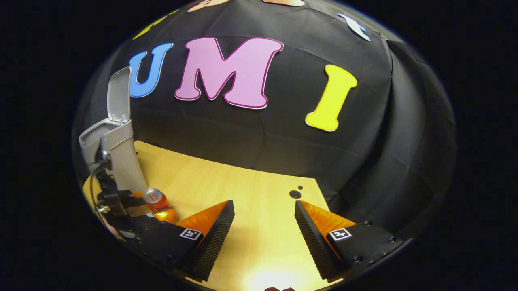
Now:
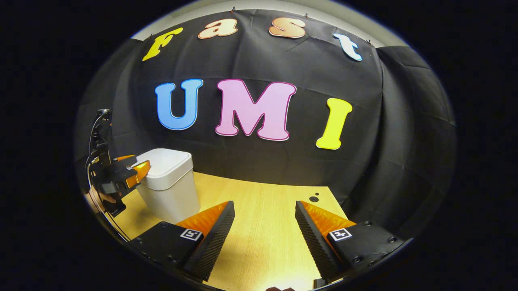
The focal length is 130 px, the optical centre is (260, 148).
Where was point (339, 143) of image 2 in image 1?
[336, 123]
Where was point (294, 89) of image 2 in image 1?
[281, 46]
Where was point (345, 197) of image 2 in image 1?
[334, 193]
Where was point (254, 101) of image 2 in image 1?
[224, 57]
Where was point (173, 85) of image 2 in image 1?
[145, 53]
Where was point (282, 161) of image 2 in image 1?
[256, 139]
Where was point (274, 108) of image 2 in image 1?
[250, 66]
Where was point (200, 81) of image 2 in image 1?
[171, 44]
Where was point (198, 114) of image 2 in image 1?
[161, 78]
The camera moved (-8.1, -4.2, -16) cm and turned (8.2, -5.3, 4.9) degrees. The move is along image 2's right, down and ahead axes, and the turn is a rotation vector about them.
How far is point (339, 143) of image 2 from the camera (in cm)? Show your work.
Same point in image 1: (336, 123)
Lens distortion: too large to triangulate
Estimated depth ≈ 57.3 cm
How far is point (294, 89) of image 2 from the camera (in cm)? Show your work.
Same point in image 1: (281, 46)
Lens distortion: too large to triangulate
Estimated depth ≈ 48.3 cm
